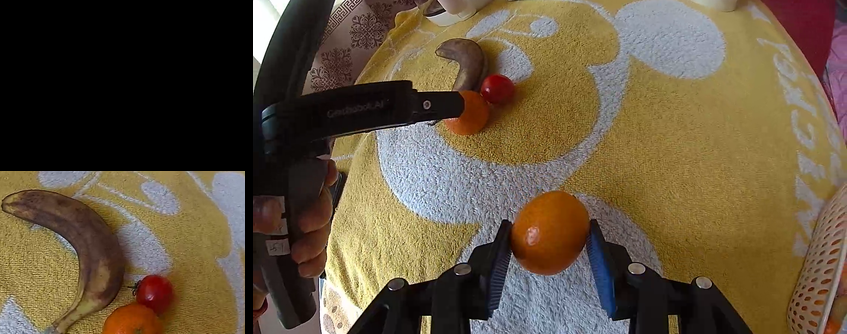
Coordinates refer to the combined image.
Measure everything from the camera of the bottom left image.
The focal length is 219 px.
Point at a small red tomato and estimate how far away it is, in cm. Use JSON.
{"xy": [154, 291], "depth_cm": 15.2}
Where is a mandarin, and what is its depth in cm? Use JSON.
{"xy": [133, 333], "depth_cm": 12.8}
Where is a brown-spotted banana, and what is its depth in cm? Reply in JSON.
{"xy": [81, 246], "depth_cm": 15.2}
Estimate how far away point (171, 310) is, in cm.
17.4
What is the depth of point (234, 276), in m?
0.202
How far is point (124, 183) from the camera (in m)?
0.201
